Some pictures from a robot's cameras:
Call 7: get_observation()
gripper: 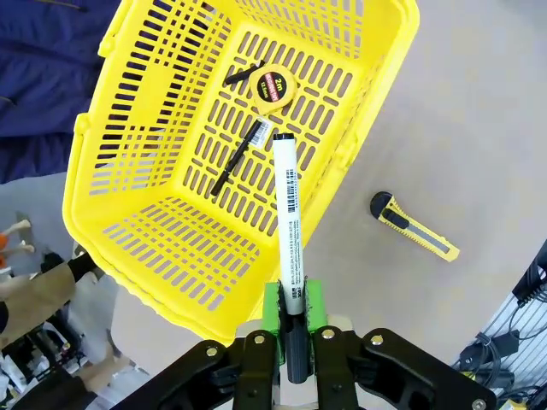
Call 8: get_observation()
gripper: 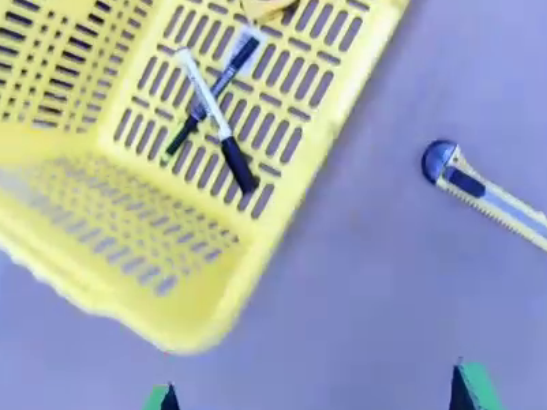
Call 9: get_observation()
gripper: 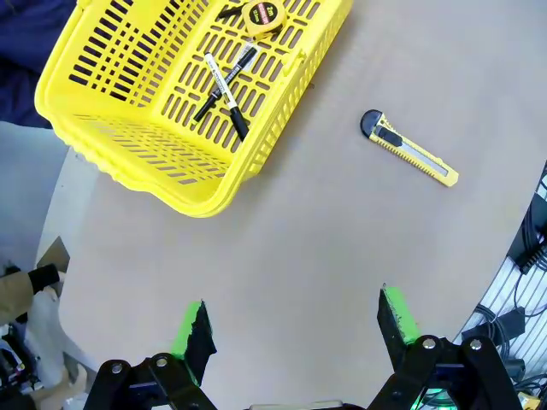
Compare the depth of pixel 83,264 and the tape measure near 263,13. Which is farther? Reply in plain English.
Pixel 83,264 is further.
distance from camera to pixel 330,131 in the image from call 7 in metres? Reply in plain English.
0.383 m, roughly.
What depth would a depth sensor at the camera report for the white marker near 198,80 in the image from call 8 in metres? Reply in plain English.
Its depth is about 0.401 m.
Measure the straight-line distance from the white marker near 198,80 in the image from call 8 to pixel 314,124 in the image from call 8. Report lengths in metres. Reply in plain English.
It's about 0.209 m.
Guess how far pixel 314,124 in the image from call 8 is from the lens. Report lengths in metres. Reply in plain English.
Somewhere near 0.221 m.
